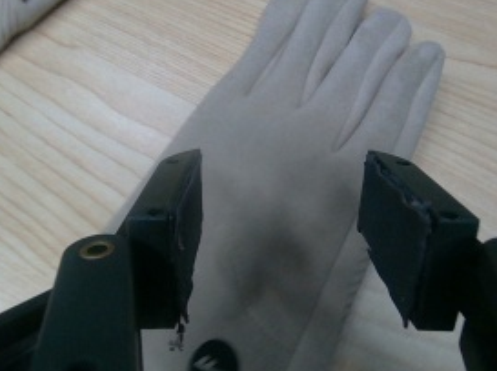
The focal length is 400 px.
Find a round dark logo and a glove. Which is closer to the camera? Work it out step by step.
Round dark logo: at (213, 360), depth ~ 10.2 cm
Glove: at (323, 97), depth ~ 15.8 cm
Depths: 10.2 < 15.8
Answer: round dark logo
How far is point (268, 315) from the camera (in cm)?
10.9
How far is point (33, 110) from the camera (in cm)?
16.8
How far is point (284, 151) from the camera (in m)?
0.142
